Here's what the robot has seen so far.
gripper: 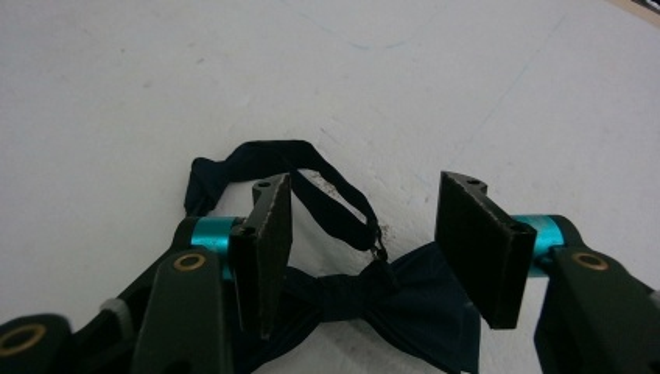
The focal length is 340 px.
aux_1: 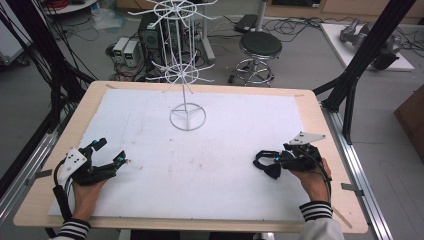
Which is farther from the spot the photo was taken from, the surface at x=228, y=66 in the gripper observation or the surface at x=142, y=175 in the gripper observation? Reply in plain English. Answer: That would be the surface at x=228, y=66 in the gripper observation.
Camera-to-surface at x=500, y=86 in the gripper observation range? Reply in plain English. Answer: The depth is 21.4 centimeters.
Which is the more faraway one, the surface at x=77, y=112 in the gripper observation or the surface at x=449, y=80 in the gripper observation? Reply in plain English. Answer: Farther: the surface at x=449, y=80 in the gripper observation
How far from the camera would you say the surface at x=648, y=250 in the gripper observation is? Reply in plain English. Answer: I'd estimate 17.2 centimeters.
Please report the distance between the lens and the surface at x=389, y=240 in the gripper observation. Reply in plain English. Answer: I'd estimate 15.8 centimeters.
